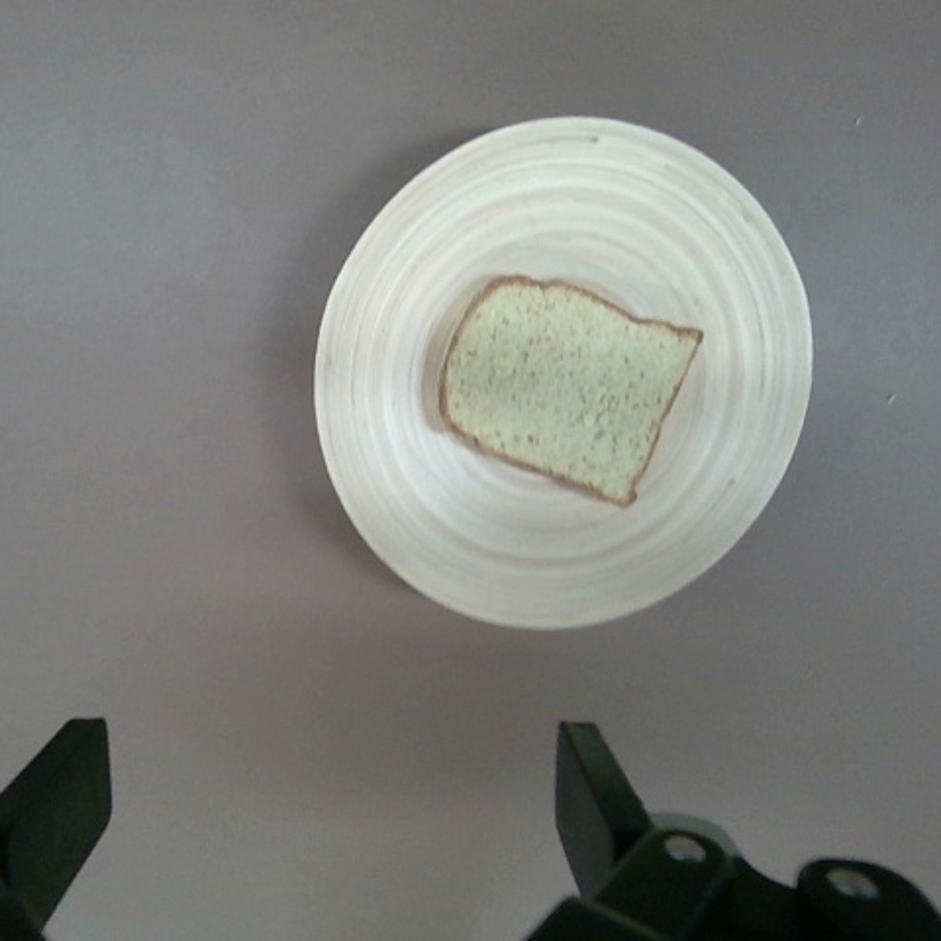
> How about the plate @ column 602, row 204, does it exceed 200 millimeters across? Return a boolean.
true
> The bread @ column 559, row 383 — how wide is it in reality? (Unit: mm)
142 millimeters
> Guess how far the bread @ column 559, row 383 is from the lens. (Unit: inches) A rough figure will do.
18 inches
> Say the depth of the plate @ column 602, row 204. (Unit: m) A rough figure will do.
0.44 meters
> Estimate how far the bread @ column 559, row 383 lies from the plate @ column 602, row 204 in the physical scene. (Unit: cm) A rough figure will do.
11 centimeters
